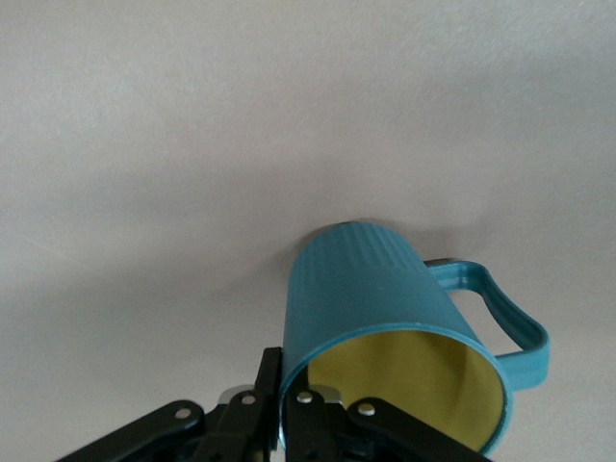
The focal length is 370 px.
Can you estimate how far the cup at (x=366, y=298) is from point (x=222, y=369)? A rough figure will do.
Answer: That's roughly 16 cm.
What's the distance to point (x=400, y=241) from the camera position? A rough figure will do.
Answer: Roughly 19 cm.
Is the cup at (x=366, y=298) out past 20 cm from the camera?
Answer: nope
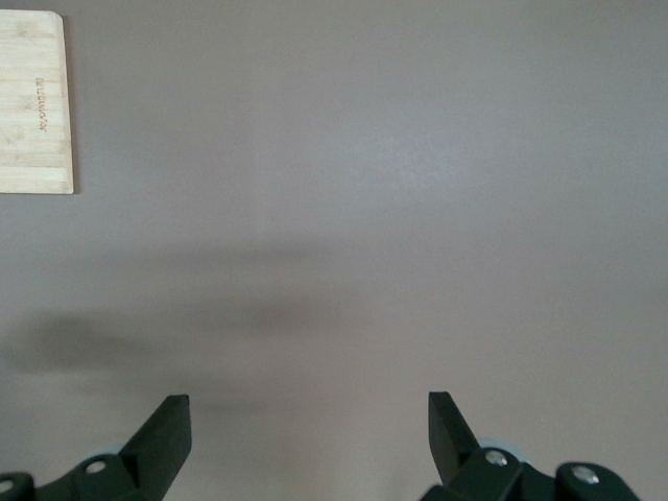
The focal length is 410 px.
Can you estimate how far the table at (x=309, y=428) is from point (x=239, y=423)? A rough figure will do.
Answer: That's roughly 11 cm.
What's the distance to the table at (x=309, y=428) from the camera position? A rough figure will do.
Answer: Roughly 62 cm.
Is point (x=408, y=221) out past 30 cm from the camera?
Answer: yep
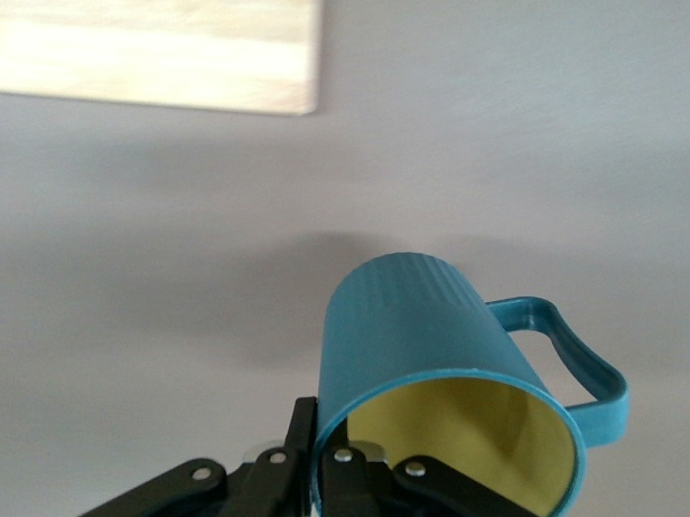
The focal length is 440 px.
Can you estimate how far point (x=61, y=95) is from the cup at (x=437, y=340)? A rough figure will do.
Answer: That's roughly 26 cm.
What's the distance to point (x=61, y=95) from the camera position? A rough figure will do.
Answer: Roughly 25 cm.
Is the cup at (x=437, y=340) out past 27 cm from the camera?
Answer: nope
